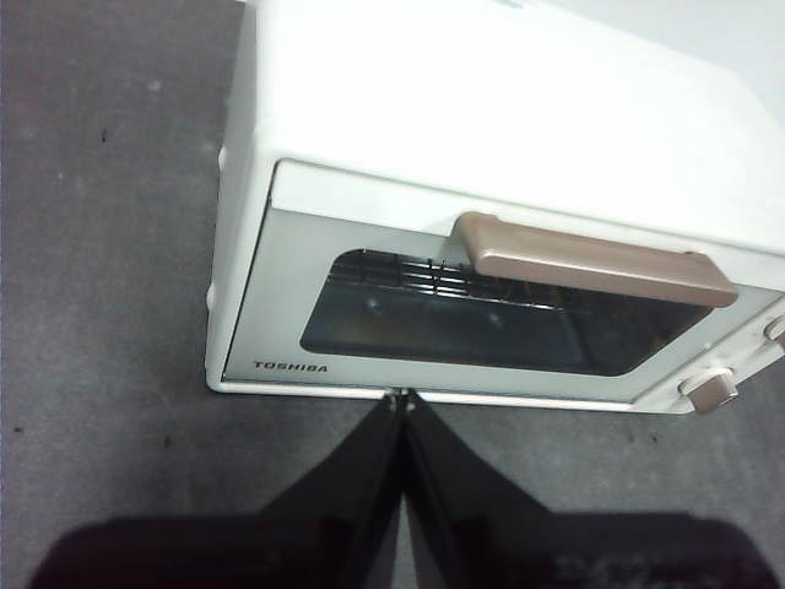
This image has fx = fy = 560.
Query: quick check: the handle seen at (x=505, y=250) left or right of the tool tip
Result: right
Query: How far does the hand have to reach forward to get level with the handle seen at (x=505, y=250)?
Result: 10.1 centimeters
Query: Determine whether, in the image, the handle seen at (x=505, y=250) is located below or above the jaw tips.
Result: above
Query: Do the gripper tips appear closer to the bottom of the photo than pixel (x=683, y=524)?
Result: no
